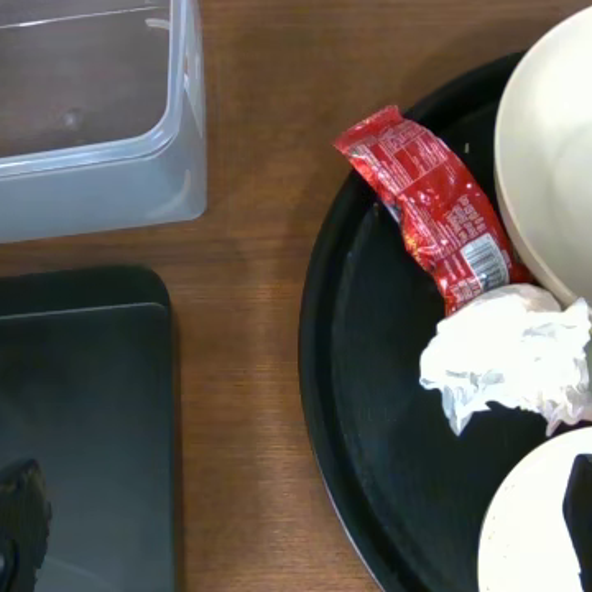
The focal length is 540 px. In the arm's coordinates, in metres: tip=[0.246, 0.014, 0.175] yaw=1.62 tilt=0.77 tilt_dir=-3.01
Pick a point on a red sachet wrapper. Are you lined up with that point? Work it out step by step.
Red sachet wrapper: at (420, 180)
Going straight down, the gripper lands at: (333, 474)
Error right in the picture ≈ 0.044 m
Error up in the picture ≈ 0.145 m
Picture right, in the arm's axes = (cos(yaw), sin(yaw)) = (cos(1.62), sin(1.62)) = (-0.049, 0.999)
Picture up, in the arm's axes = (-sin(yaw), cos(yaw)) = (-0.999, -0.049)
Move = error right × picture right + error up × picture up = 0.044 × (-0.049, 0.999) + 0.145 × (-0.999, -0.049) = (-0.147, 0.037) m
New position = tip + move = (0.246, 0.014) + (-0.147, 0.037) = (0.099, 0.051) m
Length of the move = √((-0.147)² + 0.037²) = 0.152 m
Lined up (within 0.02 m)? 0.152 ≥ 0.02, so no
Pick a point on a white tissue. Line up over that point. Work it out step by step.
White tissue: at (504, 356)
Going straight down, the gripper lands at: (333, 474)
Error right in the picture ≈ 0.079 m
Error up in the picture ≈ 0.053 m
Picture right, in the arm's axes = (cos(yaw), sin(yaw)) = (cos(1.62), sin(1.62)) = (-0.049, 0.999)
Picture up, in the arm's axes = (-sin(yaw), cos(yaw)) = (-0.999, -0.049)
Move = error right × picture right + error up × picture up = 0.079 × (-0.049, 0.999) + 0.053 × (-0.999, -0.049) = (-0.057, 0.076) m
New position = tip + move = (0.246, 0.014) + (-0.057, 0.076) = (0.189, 0.090) m
Length of the move = √((-0.057)² + 0.076²) = 0.095 m
Lined up before moving (within 0.02 m)? 0.095 ≥ 0.02, so no
